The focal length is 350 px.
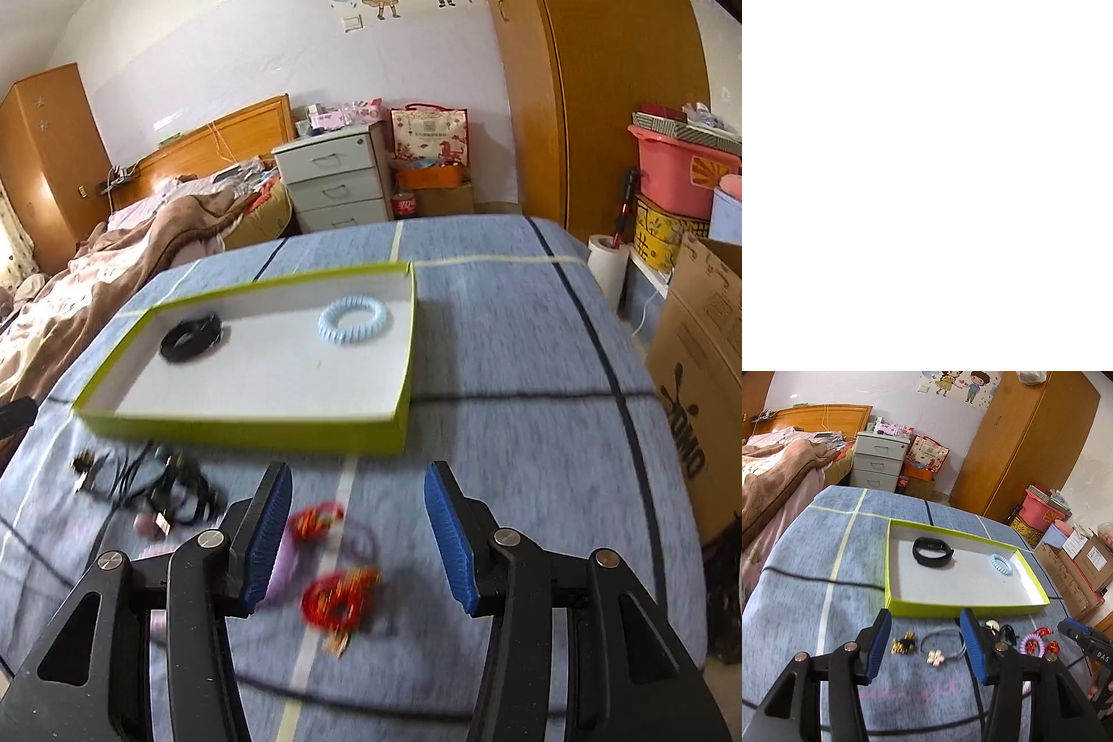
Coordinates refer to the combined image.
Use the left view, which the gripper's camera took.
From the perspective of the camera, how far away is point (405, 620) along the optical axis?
11.6 cm

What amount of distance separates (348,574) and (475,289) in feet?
0.741

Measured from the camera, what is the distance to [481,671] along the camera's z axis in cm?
9.2

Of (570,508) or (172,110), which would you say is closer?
(570,508)

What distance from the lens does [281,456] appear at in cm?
19.0

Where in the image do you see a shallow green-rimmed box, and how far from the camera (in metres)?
(244, 428), 0.177 metres

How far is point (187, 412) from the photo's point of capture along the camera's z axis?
0.232 meters

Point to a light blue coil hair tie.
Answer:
[354,317]

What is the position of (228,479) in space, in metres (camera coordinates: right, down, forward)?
(-0.082, 0.063, 0.184)

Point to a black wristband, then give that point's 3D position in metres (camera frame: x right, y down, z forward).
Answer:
(191, 340), at (-0.154, -0.027, 0.273)

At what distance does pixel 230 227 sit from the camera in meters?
1.045

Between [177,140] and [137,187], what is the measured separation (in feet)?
1.561

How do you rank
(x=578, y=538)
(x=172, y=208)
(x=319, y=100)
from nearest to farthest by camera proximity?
(x=578, y=538)
(x=172, y=208)
(x=319, y=100)

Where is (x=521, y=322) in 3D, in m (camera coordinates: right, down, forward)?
(0.107, -0.034, 0.231)

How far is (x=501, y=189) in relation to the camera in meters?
1.527

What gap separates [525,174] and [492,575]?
5.089 feet

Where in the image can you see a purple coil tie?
(283,571)

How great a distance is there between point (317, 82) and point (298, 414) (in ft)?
5.959

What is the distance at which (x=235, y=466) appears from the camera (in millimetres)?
190

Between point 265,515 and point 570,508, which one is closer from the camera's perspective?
point 265,515

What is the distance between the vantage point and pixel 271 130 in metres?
1.402
